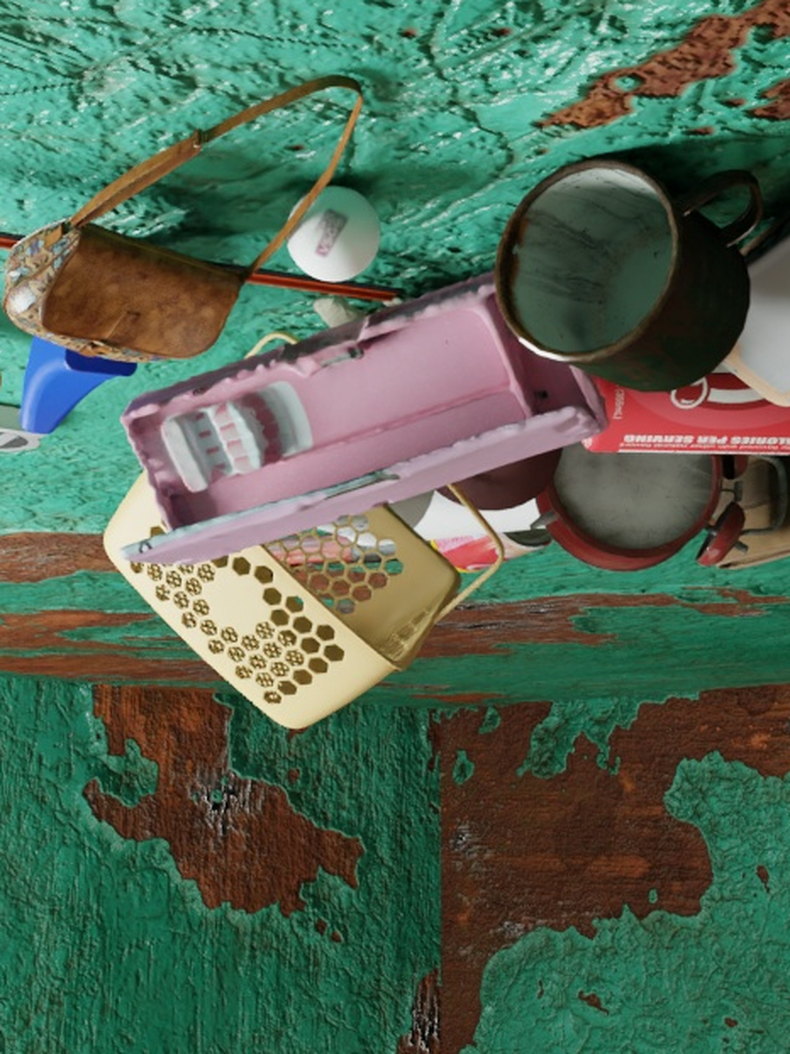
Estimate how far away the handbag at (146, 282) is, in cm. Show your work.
Edge pixels: (12, 323), (364, 95)
Physical size ≈ 16.9 cm
Size in the image = √((364 − 12)² + (323 − 95)²) = 419 px
Focal length ≈ 1560 px
Depth = focal length × physical size ÷ size in the image = 1560 × 16.9 ÷ 419 = 62.9 cm
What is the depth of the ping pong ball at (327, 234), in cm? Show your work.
Edge pixels: (364, 196), (311, 277)
Physical size ≈ 4.1 cm
Size in the image = √((364 − 311)² + (277 − 196)²) = 97 px
Depth = focal length × physical size ÷ size in the image = 1560 × 4.1 ÷ 97 = 65.9 cm
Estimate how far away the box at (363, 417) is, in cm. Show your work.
Edge pixels: (125, 553), (598, 395)
Physical size ≈ 23.7 cm
Size in the image = √((598 − 125)² + (553 − 395)²) = 499 px
Depth = focal length × physical size ÷ size in the image = 1560 × 23.7 ÷ 499 = 74.1 cm
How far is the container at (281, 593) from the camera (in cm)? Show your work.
Edge pixels: (105, 551), (508, 551)
Physical size ≈ 22.9 cm
Size in the image = 508 − 105 = 403 px
Depth = focal length × physical size ÷ size in the image = 1560 × 22.9 ÷ 403 = 88.6 cm
